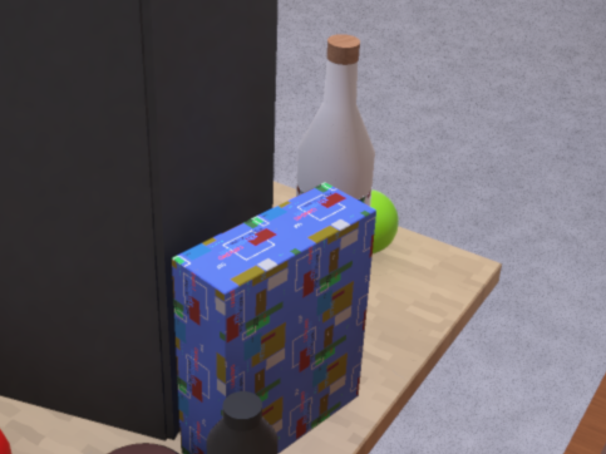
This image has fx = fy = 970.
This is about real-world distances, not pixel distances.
Euclidean distance the spot at pixel (552, 425) to the spot at pixel (217, 197): 115.5 cm.
Euclidean distance the box located at (274, 316) to the spot at pixel (454, 248): 43.2 cm.
Euclidean distance the spot at pixel (546, 141) to the spot at pixel (346, 36): 193.8 cm.
Euclidean distance the spot at pixel (74, 317) to the spot at pixel (213, 390): 14.3 cm.
distance camera to the spot at pixel (213, 390): 78.2 cm.
camera depth of the box located at (274, 316): 77.4 cm.
depth margin the spot at pixel (546, 141) over the spot at pixel (217, 197): 187.1 cm.
the spot at pixel (454, 248) farther than the spot at pixel (346, 36) by: 25.0 cm.
